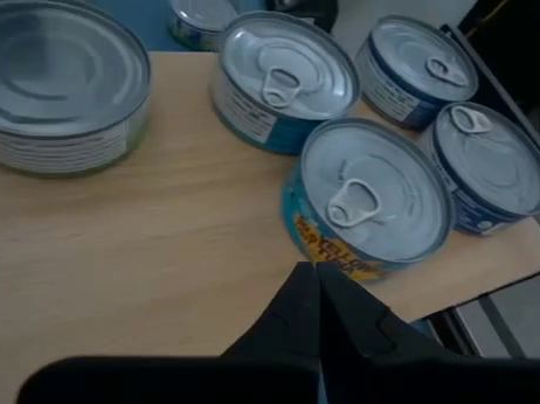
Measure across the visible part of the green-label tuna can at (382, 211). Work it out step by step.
Actual size ≈ 8.2 cm
Edges: (295, 167), (444, 242)
Apparent size = √((444 - 295)² + (242 - 167)²) = 167 px
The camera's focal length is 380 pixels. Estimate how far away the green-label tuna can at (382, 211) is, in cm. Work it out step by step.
Depth = focal length · actual size / apparent size = 380 · 8.2 / 167 = 18.7 cm
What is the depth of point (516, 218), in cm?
22.3
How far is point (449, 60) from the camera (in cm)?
27.7
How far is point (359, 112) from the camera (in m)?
0.26
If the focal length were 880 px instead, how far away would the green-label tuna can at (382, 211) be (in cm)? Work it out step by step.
Depth = focal length · actual size / apparent size = 880 · 8.2 / 167 = 43.2 cm
